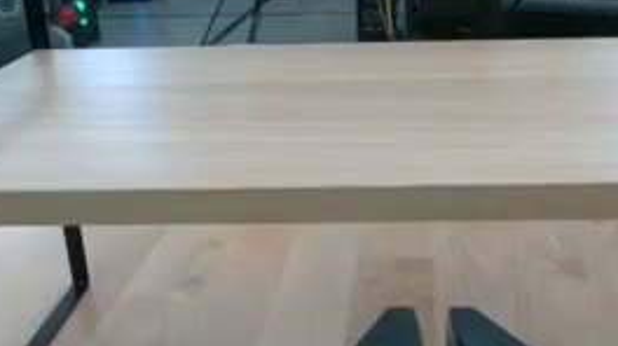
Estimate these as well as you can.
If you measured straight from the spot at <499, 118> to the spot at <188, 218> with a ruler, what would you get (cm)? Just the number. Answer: 11.3
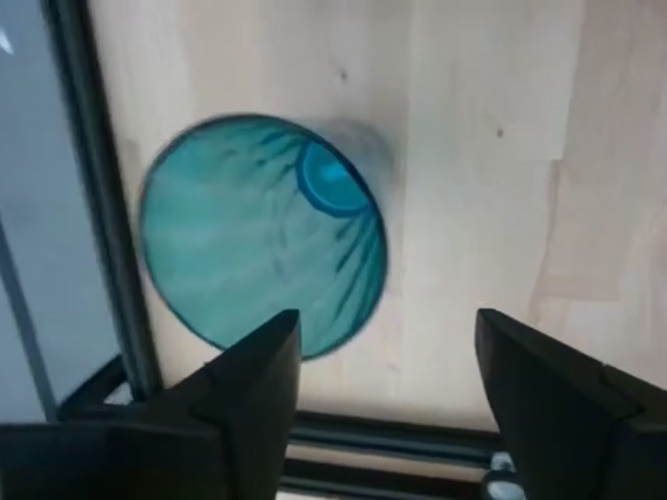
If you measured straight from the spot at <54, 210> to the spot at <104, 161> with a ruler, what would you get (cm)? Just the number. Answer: 122.0
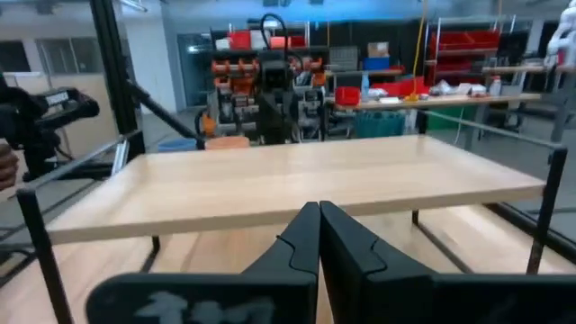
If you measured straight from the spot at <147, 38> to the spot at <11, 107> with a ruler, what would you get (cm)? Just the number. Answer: 454.0
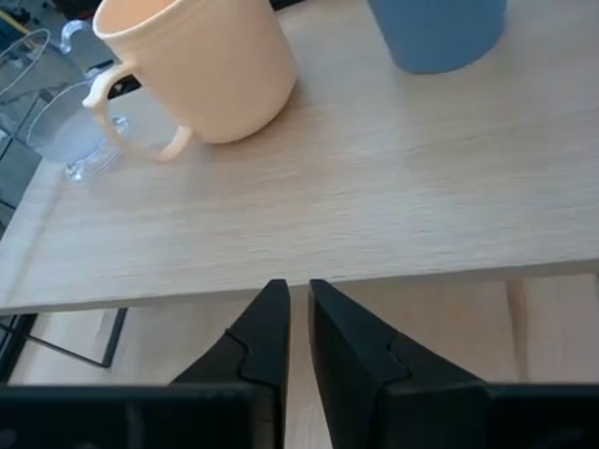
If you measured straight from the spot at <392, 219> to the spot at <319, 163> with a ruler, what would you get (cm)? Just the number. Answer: 5.4
